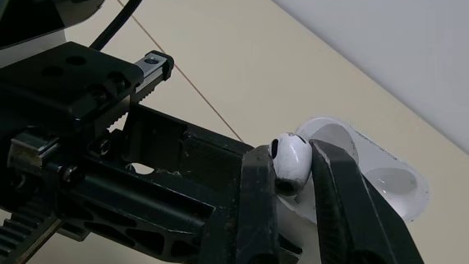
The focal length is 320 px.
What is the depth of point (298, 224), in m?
0.09
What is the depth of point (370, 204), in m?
0.07
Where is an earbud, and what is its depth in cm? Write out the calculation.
Position in the image: (291, 153)
Opposite edges: (290, 133), (290, 195)
Span in pixels = 195 - 133 = 62 px
Actual span ≈ 1.8 cm
Distance = focal length * actual span / span in pixels = 320 * 1.8 / 62 = 9.3 cm
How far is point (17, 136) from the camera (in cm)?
8.8
